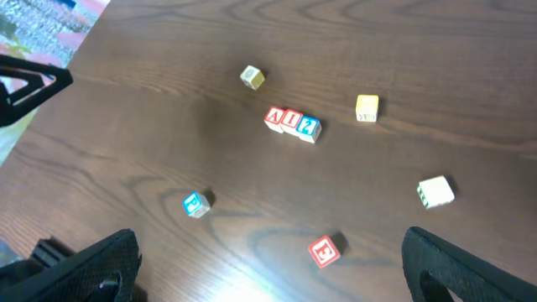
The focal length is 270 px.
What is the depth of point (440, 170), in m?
0.372
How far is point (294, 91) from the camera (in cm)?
50.6
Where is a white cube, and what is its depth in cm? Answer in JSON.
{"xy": [435, 192], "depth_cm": 33.9}
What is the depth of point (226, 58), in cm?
60.0
